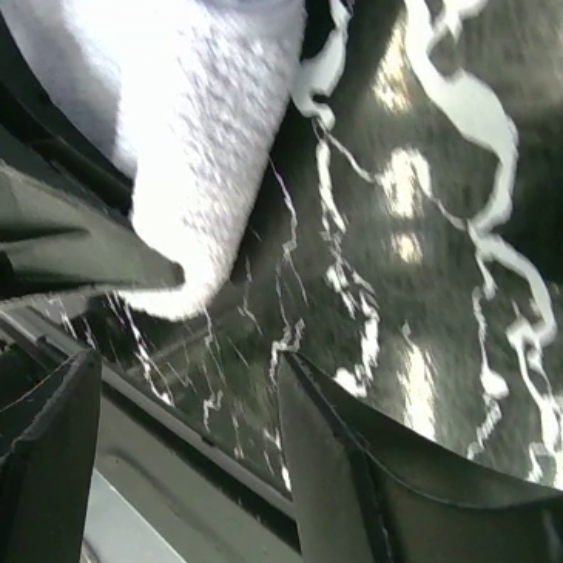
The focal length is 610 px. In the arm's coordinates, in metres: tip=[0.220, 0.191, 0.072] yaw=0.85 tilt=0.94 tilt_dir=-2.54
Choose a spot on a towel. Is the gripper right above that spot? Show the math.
Towel: at (184, 2)
Where the gripper would land: (357, 268)
Gap right in the image: about -0.043 m
Gap up in the image: about 0.070 m
Image right, in the arm's axes = (cos(yaw), sin(yaw)) = (cos(0.85), sin(0.85)) = (0.660, 0.751)
Image up, in the arm's axes = (-sin(yaw), cos(yaw)) = (-0.751, 0.660)
Move = gap right * image right + gap up * image up = -0.043 * (0.660, 0.751) + 0.070 * (-0.751, 0.660) = (-0.081, 0.014) m
Goal = tip + move = (0.220, 0.191) + (-0.081, 0.014) = (0.139, 0.205) m
Distance to move = sqrt((-0.081)^2 + 0.014^2) = 0.082 m
Lined up (within 0.02 m)? 0.082 >= 0.02, so no
